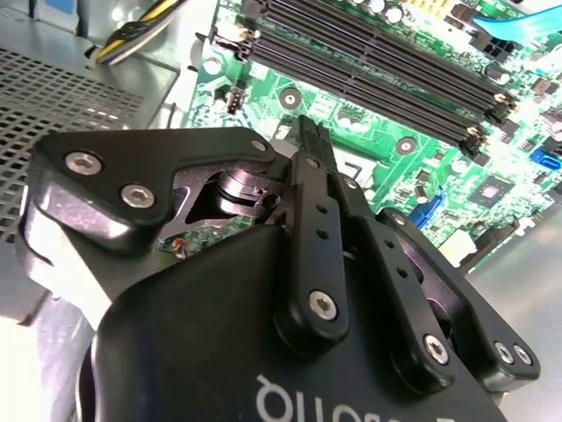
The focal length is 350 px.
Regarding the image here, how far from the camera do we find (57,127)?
0.402 ft

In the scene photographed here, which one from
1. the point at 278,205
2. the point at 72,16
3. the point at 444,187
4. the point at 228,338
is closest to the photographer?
the point at 228,338

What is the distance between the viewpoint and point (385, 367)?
74 mm

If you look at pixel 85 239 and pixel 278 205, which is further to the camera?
pixel 278 205

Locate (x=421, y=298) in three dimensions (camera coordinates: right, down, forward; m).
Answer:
(0.036, 0.022, 0.087)

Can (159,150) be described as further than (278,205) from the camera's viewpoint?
No

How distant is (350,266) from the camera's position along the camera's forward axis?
10.0 cm

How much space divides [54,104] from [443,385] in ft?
0.499

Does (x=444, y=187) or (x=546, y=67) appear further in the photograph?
(x=444, y=187)

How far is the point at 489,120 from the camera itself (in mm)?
185

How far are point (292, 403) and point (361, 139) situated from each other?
171 millimetres

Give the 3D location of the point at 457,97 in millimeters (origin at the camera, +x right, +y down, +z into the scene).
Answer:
(95, -60, 184)

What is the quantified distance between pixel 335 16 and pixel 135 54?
10.3 cm

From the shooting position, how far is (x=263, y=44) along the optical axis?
16.5 cm

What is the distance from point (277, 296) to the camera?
0.247 ft

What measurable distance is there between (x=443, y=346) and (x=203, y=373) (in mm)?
53

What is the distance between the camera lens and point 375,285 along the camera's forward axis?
0.092m

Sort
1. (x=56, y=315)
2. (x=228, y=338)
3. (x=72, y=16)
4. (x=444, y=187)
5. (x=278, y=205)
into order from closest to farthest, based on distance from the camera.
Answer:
1. (x=228, y=338)
2. (x=56, y=315)
3. (x=278, y=205)
4. (x=72, y=16)
5. (x=444, y=187)

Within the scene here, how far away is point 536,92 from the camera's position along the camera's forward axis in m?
0.185

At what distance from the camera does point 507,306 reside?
30.2cm

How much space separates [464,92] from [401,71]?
0.121 feet

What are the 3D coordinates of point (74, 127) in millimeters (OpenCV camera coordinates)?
(-74, -30, 124)

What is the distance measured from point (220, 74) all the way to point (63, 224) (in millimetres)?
131
